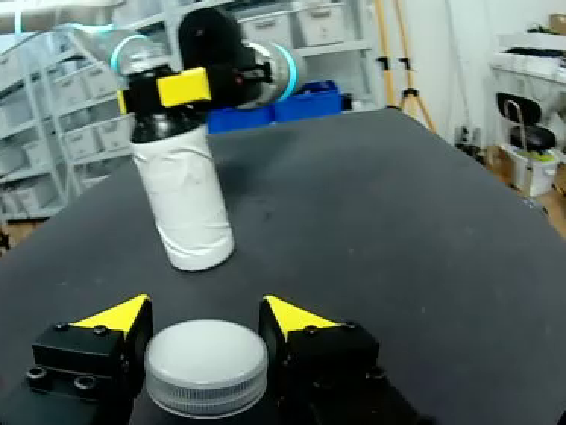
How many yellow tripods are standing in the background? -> There is one yellow tripod.
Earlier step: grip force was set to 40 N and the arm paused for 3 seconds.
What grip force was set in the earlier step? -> 40 N
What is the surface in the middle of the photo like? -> A flat, dark grey tabletop
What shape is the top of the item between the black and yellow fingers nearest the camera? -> Round, like a disc
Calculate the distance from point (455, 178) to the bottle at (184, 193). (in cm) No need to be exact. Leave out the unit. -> 32
